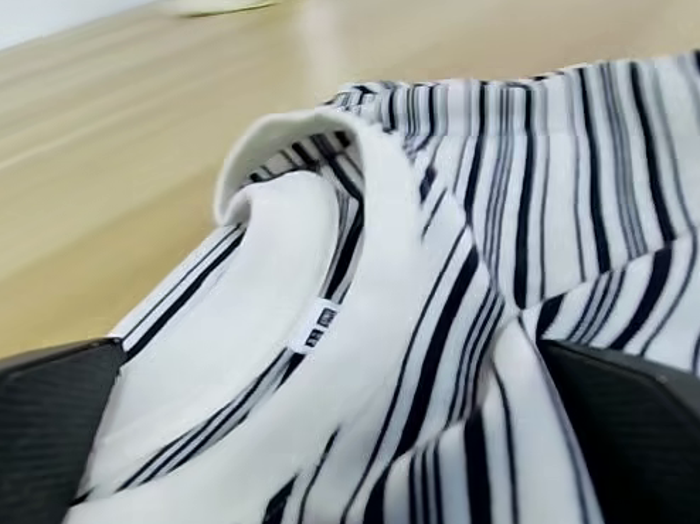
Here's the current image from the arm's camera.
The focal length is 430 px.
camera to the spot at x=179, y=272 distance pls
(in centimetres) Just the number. 12.4
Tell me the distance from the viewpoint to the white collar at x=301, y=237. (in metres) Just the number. 0.134
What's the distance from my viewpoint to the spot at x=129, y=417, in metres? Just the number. 0.082
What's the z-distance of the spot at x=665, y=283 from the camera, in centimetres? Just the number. 9.7
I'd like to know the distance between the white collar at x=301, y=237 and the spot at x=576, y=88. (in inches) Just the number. 4.1
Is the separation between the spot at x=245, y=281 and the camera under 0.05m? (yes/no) No
